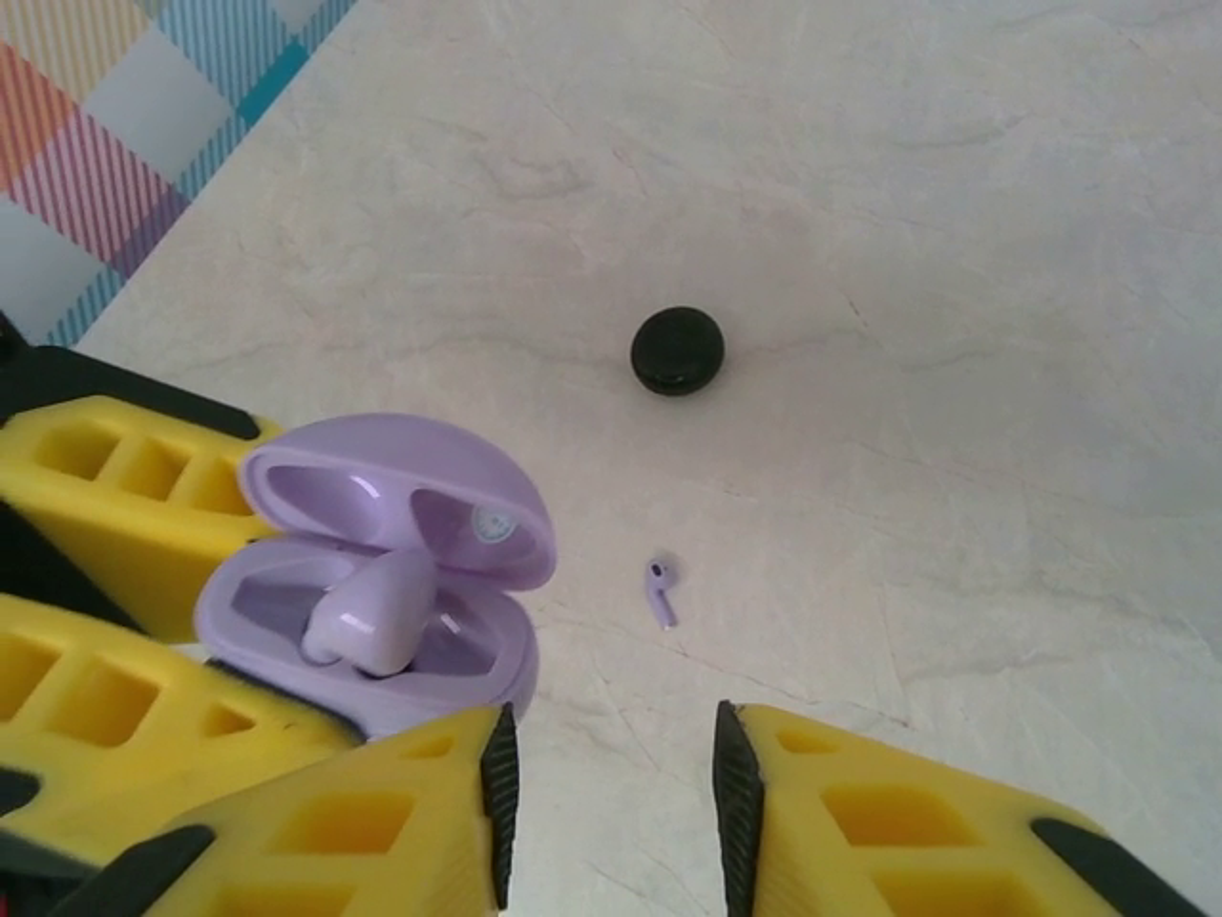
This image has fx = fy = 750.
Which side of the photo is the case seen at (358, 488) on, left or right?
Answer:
left
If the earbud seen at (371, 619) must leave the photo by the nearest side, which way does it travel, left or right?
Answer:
left
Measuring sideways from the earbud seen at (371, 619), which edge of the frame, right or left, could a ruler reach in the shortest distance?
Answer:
left
